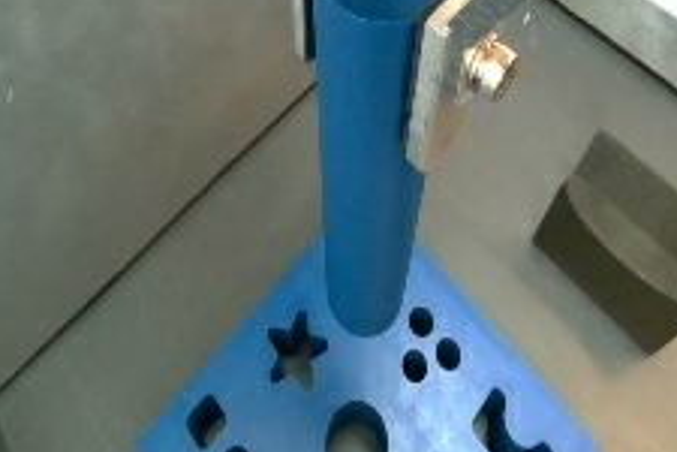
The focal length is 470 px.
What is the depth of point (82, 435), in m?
0.36
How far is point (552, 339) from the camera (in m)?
0.40
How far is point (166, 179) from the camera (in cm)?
43.2
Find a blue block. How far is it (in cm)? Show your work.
Location: (245, 405)
Edge pixels: (176, 400), (558, 400)
Span in pixels = 558 − 176 = 382 px
Real span ≈ 26.7 cm
Depth = focal length × real span / span in pixels = 470 × 26.7 / 382 = 32.9 cm
